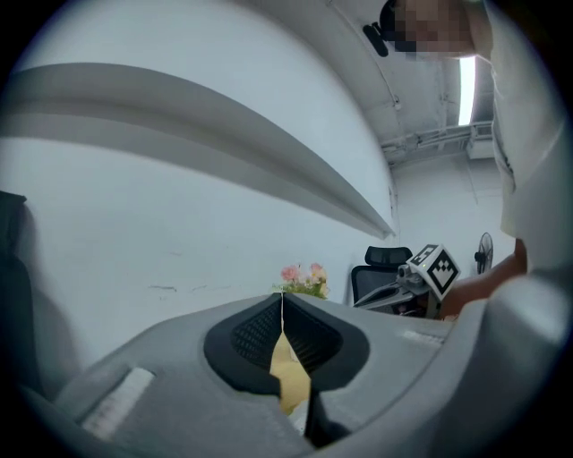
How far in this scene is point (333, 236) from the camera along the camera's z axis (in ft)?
2.71

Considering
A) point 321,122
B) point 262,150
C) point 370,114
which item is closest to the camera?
point 262,150

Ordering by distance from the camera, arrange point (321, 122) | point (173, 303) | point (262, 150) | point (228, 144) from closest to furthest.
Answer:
point (173, 303)
point (228, 144)
point (262, 150)
point (321, 122)

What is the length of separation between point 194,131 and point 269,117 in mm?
244

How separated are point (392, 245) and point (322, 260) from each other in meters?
2.38

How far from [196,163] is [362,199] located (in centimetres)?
94.7

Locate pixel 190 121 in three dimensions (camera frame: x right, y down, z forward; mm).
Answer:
(-295, -334, 307)

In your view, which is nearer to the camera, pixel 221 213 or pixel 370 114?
pixel 221 213

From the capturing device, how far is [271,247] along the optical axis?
0.52 meters

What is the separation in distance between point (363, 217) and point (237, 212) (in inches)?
50.39

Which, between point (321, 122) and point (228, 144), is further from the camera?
point (321, 122)

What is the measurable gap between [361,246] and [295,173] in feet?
3.23

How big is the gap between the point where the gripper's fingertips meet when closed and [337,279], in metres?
0.87

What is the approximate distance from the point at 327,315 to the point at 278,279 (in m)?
0.49

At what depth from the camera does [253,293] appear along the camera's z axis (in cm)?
45.7

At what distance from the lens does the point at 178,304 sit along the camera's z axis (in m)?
0.30

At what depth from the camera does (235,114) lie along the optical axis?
0.31m

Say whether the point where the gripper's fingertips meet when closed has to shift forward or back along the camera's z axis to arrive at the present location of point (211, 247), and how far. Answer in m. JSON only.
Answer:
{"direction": "forward", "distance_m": 0.266}

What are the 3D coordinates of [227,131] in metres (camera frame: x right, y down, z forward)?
(-0.187, -0.318, 0.376)

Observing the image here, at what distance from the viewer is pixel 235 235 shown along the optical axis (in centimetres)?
42.8

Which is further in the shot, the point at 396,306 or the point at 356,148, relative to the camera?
the point at 356,148

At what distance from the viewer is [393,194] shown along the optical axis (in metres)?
2.25

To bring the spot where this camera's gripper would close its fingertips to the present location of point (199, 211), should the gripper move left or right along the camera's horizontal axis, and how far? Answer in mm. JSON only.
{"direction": "left", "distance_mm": 255}

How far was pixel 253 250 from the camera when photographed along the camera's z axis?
469 millimetres

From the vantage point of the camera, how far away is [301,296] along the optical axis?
10.0 cm

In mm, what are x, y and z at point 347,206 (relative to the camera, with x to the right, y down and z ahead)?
(498, -165, 991)

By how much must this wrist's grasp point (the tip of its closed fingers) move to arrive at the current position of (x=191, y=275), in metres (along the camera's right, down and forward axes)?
(-0.274, 0.087, 0.221)
